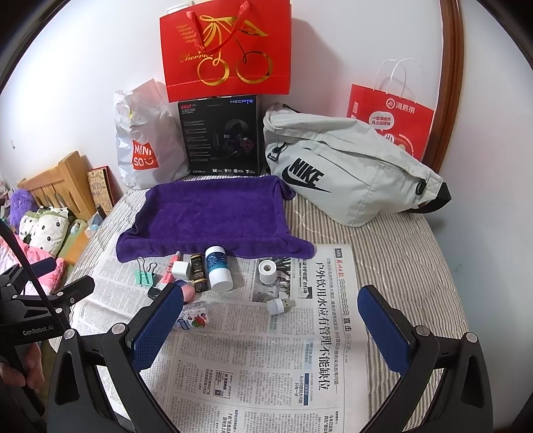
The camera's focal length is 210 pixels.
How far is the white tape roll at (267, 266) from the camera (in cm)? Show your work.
Real span ≈ 4.0 cm
Opposite edges: (266, 259), (268, 284)
Apparent span = √((268 − 266)² + (284 − 259)²) = 25 px
Depth = focal length × real span ÷ apparent span = 210 × 4.0 ÷ 25 = 33.6 cm
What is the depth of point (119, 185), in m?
0.740
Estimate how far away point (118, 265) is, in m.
0.344
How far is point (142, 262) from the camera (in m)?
0.355
